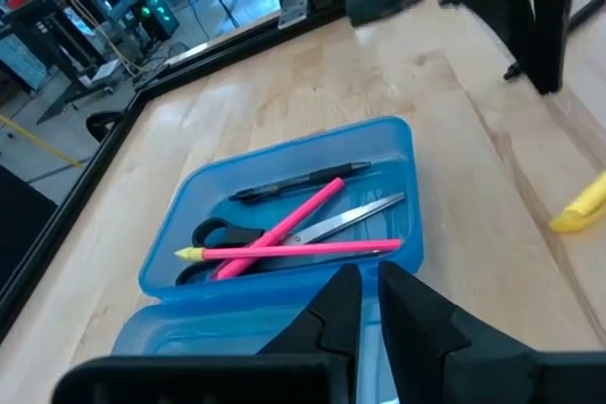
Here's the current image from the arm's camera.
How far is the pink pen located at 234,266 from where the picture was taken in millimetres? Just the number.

277

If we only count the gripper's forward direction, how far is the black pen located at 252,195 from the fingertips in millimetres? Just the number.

234

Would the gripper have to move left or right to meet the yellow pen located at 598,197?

right

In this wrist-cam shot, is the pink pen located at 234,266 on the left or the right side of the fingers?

left

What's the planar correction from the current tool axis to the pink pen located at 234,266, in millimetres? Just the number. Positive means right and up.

(-82, -80)

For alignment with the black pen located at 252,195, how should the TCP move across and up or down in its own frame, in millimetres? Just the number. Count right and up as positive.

(-84, -51)

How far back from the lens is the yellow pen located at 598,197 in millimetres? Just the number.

220

